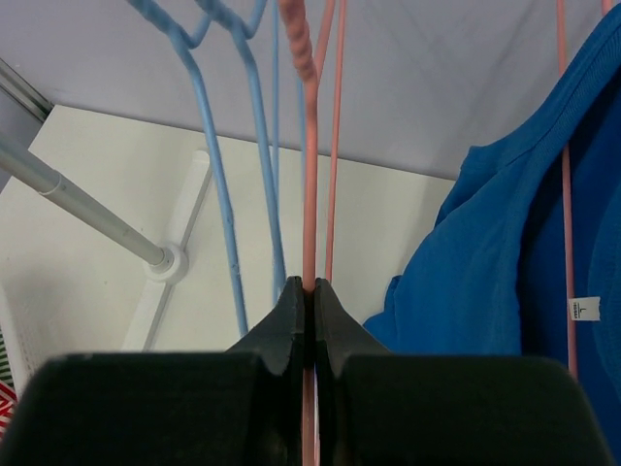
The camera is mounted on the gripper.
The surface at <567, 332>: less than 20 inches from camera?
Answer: yes
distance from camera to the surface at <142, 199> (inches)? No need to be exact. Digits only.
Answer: 23
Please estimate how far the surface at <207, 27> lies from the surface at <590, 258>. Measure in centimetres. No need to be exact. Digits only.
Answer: 42
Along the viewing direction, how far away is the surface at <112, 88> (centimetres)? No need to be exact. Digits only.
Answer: 58
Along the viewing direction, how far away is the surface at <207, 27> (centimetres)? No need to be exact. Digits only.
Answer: 42
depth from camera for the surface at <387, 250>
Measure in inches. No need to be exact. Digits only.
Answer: 21
